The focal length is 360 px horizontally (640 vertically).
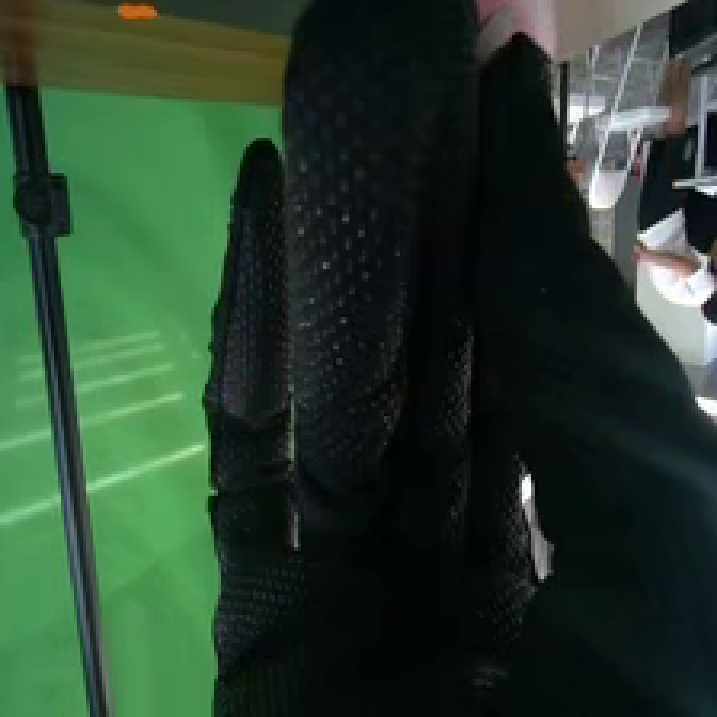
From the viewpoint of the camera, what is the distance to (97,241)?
0.956 metres

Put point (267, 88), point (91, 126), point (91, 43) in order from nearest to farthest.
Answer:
point (91, 43) → point (267, 88) → point (91, 126)

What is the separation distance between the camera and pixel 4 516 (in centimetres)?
91.2

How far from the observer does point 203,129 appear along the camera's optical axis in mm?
1087

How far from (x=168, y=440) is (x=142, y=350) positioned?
6.62 inches

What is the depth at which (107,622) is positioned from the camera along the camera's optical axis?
1.023 meters

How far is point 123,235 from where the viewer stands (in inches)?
38.76

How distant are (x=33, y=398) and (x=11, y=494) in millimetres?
144

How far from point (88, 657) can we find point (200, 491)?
33.67 inches

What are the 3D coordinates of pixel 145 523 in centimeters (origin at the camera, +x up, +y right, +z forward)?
(-28.0, -64.3, 106.7)

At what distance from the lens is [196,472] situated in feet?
3.759

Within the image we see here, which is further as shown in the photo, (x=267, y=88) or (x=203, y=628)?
(x=203, y=628)

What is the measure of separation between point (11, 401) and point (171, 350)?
14.41 inches

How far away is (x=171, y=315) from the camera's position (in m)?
1.065

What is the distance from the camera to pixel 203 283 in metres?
1.116

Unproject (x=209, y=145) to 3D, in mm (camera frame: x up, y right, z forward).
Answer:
(362, -466, 1101)

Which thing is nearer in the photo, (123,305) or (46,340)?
(46,340)

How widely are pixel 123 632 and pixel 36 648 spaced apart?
0.632 ft

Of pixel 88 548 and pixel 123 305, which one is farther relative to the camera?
pixel 123 305

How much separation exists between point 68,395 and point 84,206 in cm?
79.8

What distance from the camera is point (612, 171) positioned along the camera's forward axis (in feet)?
6.959

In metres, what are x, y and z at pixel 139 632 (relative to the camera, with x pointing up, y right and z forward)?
(-0.464, -0.666, 1.072)

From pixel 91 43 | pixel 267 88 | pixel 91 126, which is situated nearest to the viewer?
pixel 91 43
